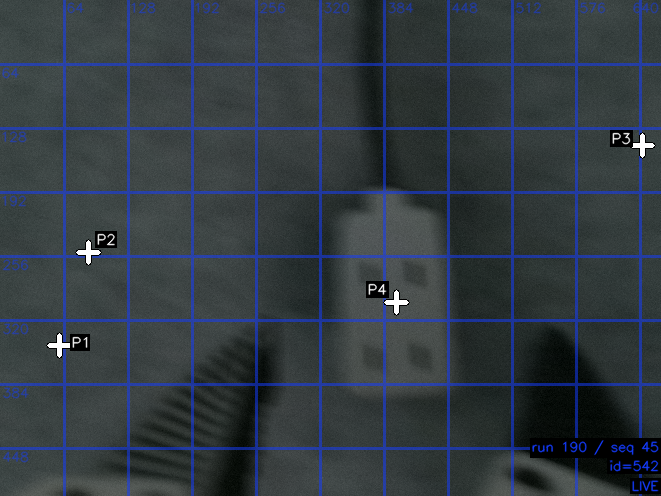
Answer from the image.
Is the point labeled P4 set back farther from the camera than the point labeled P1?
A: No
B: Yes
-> A
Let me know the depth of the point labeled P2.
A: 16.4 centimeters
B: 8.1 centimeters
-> A
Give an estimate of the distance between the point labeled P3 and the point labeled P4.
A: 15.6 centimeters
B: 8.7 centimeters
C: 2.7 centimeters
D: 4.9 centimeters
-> B
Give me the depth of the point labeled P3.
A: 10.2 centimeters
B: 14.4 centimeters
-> B
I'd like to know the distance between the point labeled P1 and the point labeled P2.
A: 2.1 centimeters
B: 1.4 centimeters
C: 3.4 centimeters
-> C
